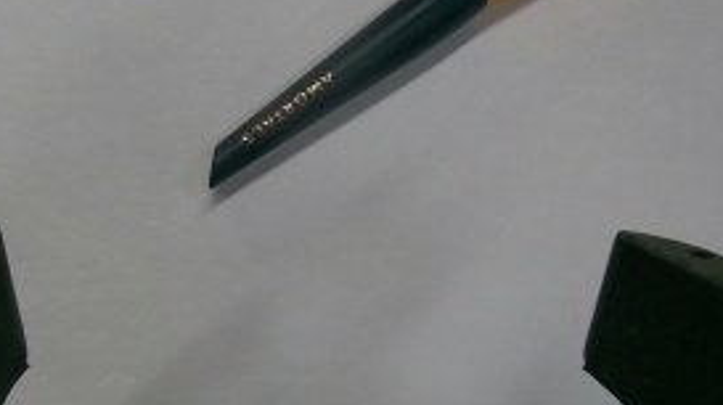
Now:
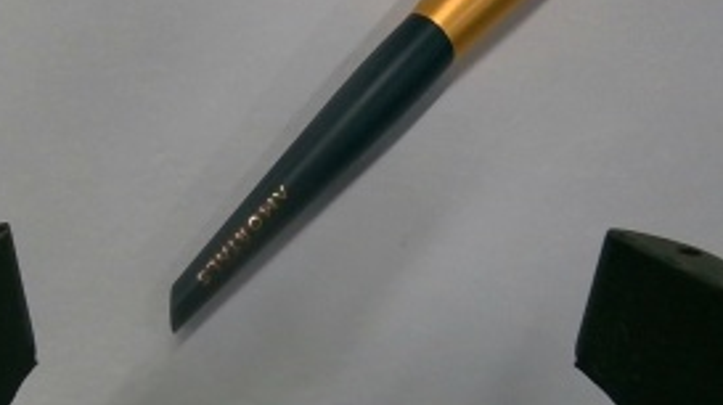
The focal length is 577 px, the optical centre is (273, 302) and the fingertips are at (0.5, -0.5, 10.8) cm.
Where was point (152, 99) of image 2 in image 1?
[220, 2]
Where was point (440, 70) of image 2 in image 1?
[475, 10]
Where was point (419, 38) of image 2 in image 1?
out of view
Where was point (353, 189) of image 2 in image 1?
[389, 100]
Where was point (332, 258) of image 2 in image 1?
[363, 154]
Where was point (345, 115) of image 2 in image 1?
[392, 25]
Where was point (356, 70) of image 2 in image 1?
out of view
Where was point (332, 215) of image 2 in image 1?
[367, 119]
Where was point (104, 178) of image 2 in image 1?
[167, 58]
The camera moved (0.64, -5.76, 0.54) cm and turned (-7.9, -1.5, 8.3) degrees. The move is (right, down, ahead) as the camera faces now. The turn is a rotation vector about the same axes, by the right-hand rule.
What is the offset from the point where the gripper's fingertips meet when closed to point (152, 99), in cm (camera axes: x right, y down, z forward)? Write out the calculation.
Match in image 1: (220, 2)
Lens distortion: small
With the camera's turn undone = (220, 2) rotated by (7.9, 1.5, -8.3) degrees = (179, -95)
Shift in y = -95 - 99 = -194 px
Pixels from centre = -95 - 302 = -397 px
Depth = (focal length * move down - pixels from centre * move ahead) / shift = (577 * (-5.76) - (-397) * 0.54) / (-194) = (-3323.52 - (-214.38)) / (-194) = -3109.14 / (-194) = 16.0 cm
Right of the camera = (x - centre x) * depth / focal length = (152 - 273) * 16.0 / 577 = -3.4 cm
Down from the camera = (y - centre y) * depth / focal length = (99 - 302) * 16.0 / 577 = -5.6 cm
Offset = (right, down, depth) - fingertips = (-3.4, -5.6, 16.0) - (0.5, -0.5, 10.8) = (-3.9, -5.1, 5.2) cm
Between the fingers? no
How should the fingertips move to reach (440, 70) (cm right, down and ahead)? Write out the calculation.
Match in image 1: (475, 10)
Lens distortion: small
With the camera's turn undone = (475, 10) rotated by (7.9, 1.5, -8.3) degrees = (456, -132)
Shift in y = -132 - 70 = -202 px
Pixels from centre = -132 - 302 = -434 px
Depth = (focal length * move down - pixels from centre * move ahead) / shift = (577 * (-5.76) - (-434) * 0.54) / (-202) = (-3323.52 - (-234.36)) / (-202) = -3089.16 / (-202) = 15.3 cm
Right of the camera = (x - centre x) * depth / focal length = (440 - 273) * 15.3 / 577 = 4.4 cm
Down from the camera = (y - centre y) * depth / focal length = (70 - 302) * 15.3 / 577 = -6.2 cm
Offset = (right, down, depth) - fingertips = (4.4, -6.2, 15.3) - (0.5, -0.5, 10.8) = (3.9, -5.7, 4.5) cm
Between the fingers? no
